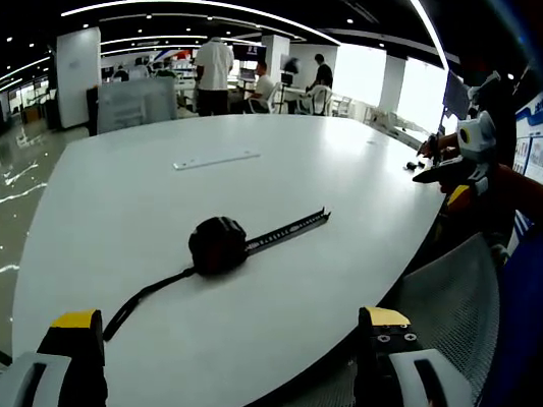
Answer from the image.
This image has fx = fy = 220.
The spot at pixel column 83, row 113 — depth?

about 332 cm

The spot at pixel column 402, row 98 is less than 900 cm from camera, true? True or false?

true

Is the spot at pixel column 340, row 372 more in the foreground than the spot at pixel column 270, row 33? True or false?

true

Say the depth of the spot at pixel column 187, row 35.

about 487 cm

Depth check: is the spot at pixel column 204, row 365 in front of the spot at pixel column 343, row 50 from the camera's point of view? True or false?

true

Please compute the straight-line distance between the spot at pixel column 402, row 98 and the spot at pixel column 204, row 365.

about 579 cm

